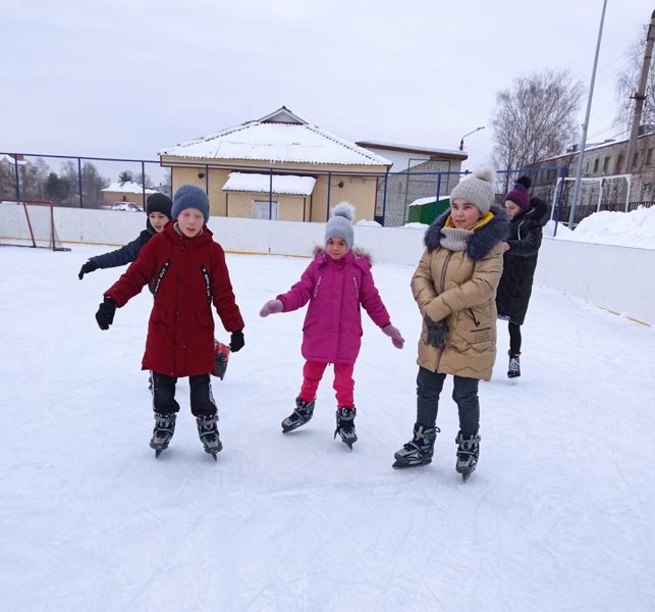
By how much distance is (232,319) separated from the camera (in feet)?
6.68

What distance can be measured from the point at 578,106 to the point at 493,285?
30.8 meters

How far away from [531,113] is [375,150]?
9311mm

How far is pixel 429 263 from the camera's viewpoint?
6.79 feet

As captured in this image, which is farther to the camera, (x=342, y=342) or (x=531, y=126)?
(x=531, y=126)

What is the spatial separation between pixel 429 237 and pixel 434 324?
390 mm

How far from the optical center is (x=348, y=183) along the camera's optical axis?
16.9 metres

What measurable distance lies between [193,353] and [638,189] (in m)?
26.3

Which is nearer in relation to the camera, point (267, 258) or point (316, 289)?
point (316, 289)

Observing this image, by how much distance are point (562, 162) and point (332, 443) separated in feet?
96.3

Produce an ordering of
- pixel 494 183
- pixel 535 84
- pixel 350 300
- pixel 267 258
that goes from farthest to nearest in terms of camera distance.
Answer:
pixel 535 84 → pixel 267 258 → pixel 350 300 → pixel 494 183

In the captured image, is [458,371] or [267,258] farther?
[267,258]

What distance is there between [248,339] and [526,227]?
8.27ft

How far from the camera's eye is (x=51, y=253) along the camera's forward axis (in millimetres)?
10047

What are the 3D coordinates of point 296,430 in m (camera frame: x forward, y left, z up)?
(2.57, 0.17, -0.68)

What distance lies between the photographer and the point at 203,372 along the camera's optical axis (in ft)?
6.65

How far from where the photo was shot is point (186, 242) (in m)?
1.97

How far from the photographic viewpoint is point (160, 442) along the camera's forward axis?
2.14 meters

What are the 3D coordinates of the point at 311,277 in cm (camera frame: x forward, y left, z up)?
(232, 8, 14)

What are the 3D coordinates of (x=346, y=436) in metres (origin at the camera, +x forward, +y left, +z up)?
(2.35, -0.10, -0.64)

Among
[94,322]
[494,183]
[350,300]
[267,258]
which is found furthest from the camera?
[267,258]

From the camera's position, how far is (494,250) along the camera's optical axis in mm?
1911

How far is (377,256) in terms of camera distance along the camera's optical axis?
11.8 meters
